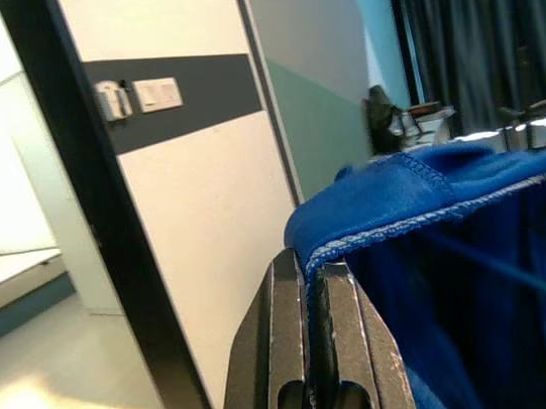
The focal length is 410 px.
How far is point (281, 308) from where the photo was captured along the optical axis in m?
0.080

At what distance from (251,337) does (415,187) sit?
0.181 feet

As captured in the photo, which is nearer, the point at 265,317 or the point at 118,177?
the point at 265,317

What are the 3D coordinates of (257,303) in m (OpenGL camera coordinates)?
(-0.003, -0.021, -0.085)

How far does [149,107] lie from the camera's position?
1.012 meters

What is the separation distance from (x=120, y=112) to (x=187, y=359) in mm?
614

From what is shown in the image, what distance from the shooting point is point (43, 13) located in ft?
2.765

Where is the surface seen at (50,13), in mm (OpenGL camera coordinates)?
(-457, 393, -838)

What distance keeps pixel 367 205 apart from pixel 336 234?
1.3cm

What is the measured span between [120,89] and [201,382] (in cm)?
74.4

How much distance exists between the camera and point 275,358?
7.2 cm

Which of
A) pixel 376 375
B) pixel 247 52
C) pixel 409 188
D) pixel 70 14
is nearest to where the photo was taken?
pixel 376 375

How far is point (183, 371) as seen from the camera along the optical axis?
3.292ft

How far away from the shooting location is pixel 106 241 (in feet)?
3.211

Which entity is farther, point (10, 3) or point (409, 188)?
point (10, 3)

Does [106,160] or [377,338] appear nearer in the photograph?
[377,338]

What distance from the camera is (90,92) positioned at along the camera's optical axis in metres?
0.887

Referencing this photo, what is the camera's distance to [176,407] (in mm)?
1053

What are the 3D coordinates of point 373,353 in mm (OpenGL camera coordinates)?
(18, -26, -72)

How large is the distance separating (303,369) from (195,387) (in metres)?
1.052

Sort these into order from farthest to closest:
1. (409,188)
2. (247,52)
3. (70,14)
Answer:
(247,52) > (70,14) > (409,188)

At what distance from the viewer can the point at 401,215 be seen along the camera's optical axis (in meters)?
0.096

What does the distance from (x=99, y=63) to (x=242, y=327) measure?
0.970m
